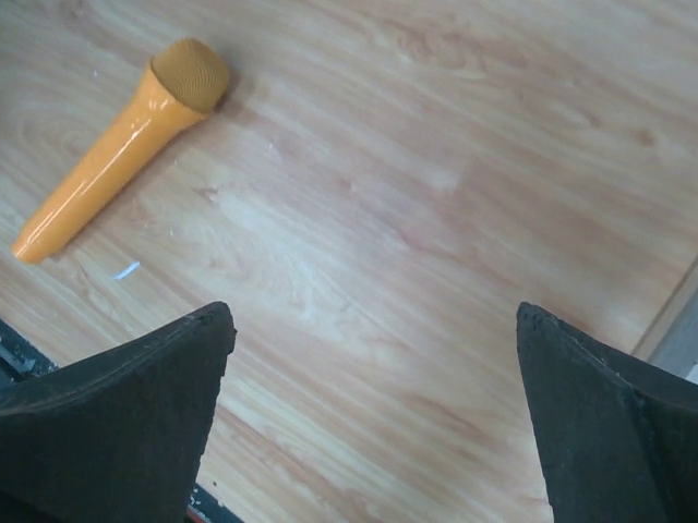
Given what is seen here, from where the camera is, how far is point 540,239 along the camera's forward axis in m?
0.272

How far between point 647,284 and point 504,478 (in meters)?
0.147

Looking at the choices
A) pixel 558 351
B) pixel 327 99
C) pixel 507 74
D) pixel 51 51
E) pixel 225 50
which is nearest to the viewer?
pixel 558 351

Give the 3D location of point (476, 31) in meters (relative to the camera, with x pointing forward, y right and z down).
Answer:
(0.279, 0.078, -0.141)

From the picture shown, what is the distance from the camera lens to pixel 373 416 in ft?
1.042

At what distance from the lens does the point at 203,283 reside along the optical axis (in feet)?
1.189

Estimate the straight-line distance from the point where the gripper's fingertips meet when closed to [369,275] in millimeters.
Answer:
164

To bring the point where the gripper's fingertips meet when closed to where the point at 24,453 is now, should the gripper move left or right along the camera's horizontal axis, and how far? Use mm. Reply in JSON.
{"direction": "left", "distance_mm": 52}

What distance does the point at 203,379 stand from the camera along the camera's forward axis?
12.9 cm

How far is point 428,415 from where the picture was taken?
0.996 feet

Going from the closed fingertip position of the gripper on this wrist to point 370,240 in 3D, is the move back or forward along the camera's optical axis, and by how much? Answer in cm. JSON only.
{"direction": "forward", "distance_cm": 16.2}

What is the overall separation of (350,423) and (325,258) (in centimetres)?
11.5

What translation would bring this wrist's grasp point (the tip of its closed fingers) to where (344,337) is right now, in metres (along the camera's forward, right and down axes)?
(0.173, -0.009, 0.035)

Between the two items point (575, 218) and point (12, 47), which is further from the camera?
point (12, 47)

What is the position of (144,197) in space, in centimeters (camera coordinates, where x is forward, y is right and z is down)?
(37.9, -15.9, -5.0)

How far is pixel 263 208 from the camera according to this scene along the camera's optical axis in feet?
1.115

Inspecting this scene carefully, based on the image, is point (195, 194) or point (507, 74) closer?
point (507, 74)

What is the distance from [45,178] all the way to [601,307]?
0.444m

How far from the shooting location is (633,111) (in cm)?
24.9

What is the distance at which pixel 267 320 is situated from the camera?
344mm

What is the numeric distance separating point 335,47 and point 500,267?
18.2 cm

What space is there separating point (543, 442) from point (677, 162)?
0.686ft

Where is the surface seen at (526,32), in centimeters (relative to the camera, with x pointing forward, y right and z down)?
(26.8, 10.6, -13.7)

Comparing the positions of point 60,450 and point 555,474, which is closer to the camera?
point 60,450

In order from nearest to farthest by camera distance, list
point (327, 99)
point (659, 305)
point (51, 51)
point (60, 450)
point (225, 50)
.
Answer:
point (60, 450) < point (659, 305) < point (327, 99) < point (225, 50) < point (51, 51)

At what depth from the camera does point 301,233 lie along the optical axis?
12.99 inches

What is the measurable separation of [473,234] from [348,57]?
0.474 ft
